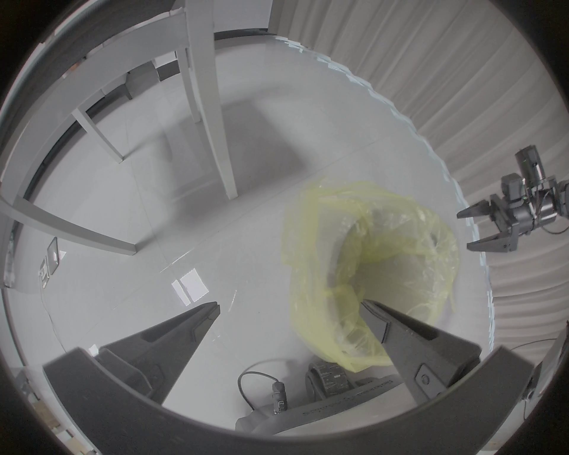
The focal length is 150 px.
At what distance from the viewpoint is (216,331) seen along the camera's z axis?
316 millimetres

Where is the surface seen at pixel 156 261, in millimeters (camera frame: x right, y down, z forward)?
(-336, 87, 328)

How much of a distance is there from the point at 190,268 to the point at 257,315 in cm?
20.5

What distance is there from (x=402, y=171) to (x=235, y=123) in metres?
0.75

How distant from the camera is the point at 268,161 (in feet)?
1.51

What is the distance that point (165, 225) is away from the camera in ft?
1.17

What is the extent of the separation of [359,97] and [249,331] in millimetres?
1298

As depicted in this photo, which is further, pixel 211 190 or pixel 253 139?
pixel 253 139

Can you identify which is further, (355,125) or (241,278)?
(355,125)

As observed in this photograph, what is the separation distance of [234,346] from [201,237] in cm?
29.2

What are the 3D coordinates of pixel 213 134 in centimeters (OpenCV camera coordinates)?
(-10.5, -14.0, 19.4)

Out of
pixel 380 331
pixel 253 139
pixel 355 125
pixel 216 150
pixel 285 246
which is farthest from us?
pixel 355 125

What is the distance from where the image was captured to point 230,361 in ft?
0.98

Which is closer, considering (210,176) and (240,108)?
(210,176)

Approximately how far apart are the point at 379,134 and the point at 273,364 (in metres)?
1.02

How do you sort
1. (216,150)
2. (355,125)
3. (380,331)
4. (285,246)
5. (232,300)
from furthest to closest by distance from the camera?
(355,125) > (285,246) > (232,300) > (216,150) > (380,331)

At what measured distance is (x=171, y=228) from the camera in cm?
35.8

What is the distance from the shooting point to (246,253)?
0.38 metres

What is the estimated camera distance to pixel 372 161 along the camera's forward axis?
0.56 metres

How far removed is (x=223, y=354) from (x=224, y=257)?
0.25 metres

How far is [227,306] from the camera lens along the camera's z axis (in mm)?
338

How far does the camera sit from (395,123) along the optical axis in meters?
0.72

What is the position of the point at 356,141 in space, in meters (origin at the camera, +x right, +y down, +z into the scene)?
(0.316, -0.379, 0.573)
